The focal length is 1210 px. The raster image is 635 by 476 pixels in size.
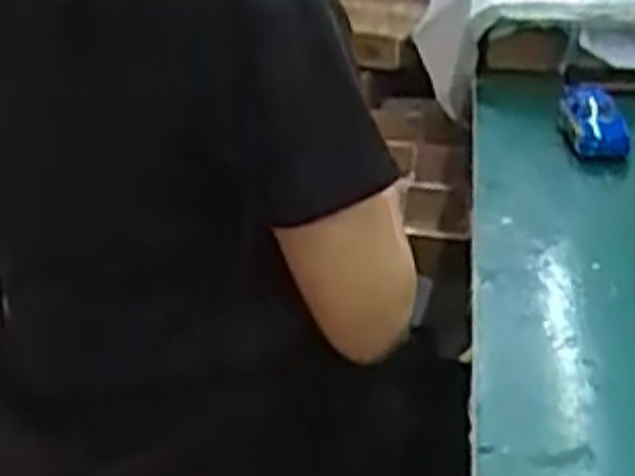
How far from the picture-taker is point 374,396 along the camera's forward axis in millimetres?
1026

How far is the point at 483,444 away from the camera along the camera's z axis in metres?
0.68

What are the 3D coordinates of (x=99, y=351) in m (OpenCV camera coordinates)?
(-0.207, 0.108, 1.170)

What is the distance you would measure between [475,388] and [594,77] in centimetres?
58.7

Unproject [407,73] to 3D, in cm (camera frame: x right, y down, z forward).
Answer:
(12.9, -23.7, 172.9)

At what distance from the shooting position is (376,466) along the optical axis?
1081mm

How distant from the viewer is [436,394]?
1.02 meters

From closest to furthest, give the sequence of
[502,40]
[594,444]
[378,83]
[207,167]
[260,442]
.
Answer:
[594,444] < [207,167] < [260,442] < [502,40] < [378,83]

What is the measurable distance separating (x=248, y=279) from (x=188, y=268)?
4.7 centimetres

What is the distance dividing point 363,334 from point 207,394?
0.505 feet

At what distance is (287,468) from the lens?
108.3 cm

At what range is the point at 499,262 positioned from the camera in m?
0.90

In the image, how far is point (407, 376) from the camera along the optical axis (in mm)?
1010

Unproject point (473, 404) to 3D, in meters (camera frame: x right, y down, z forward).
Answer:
(0.093, 0.100, 0.719)

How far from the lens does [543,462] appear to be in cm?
66.9

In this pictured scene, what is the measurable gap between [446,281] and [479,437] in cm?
45.2

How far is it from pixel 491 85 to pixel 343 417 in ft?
1.43

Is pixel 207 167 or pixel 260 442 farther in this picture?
pixel 260 442

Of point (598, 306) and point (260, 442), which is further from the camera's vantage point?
point (260, 442)

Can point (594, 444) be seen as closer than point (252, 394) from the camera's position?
Yes

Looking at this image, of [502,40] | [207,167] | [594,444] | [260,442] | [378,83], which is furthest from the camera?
[378,83]

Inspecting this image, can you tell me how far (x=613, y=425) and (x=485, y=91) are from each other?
0.66 meters

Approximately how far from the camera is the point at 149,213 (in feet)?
2.91
